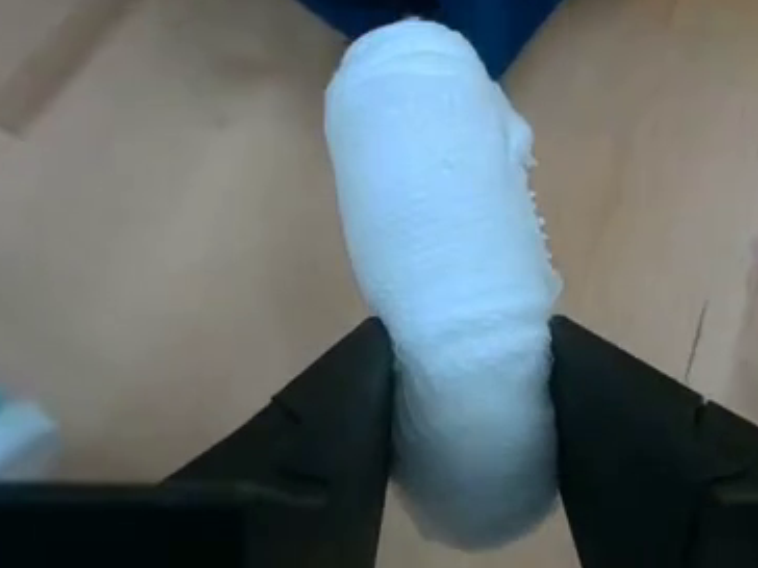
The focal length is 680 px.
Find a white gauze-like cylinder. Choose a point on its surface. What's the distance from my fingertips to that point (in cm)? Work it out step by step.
Where the fingertips would meet: pixel (470, 340), depth ≈ 11.0 cm
White gauze-like cylinder: pixel (436, 342), depth ≈ 9.6 cm
Ahead = object depth − fingertip depth = 9.6 − 11.0 = -1.4 cm
Right of the fingertips ≈ -0.6 cm
Down from the fingertips ≈ -0.2 cm
Straight-line distance = √(ahead² + right² + down²) = √((-1.4)² + (-0.6)² + (-0.2)²) = 1.5 cm
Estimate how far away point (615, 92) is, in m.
0.20
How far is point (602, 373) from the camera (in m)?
0.08
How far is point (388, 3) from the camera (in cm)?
17.1
